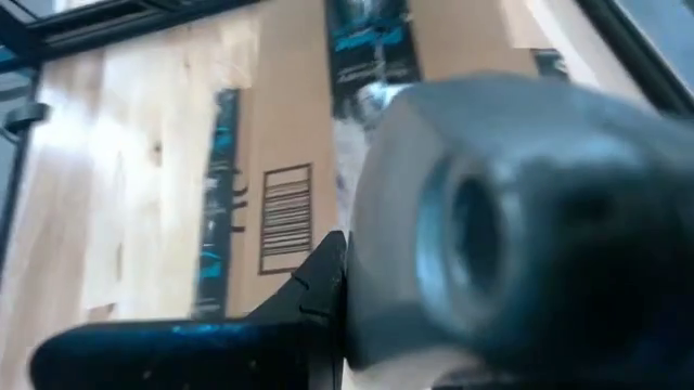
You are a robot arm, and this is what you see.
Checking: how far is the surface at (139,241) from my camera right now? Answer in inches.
15.1 in
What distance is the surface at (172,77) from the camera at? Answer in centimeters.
47.2 cm
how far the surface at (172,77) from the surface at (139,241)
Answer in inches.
8.9 in
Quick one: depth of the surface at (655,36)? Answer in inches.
15.0 in
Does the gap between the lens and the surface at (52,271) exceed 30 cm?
yes
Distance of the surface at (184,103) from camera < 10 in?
no
